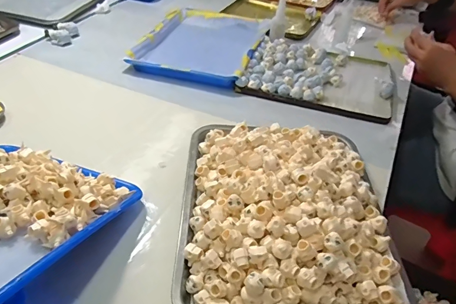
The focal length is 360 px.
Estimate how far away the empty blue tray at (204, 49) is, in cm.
82.1
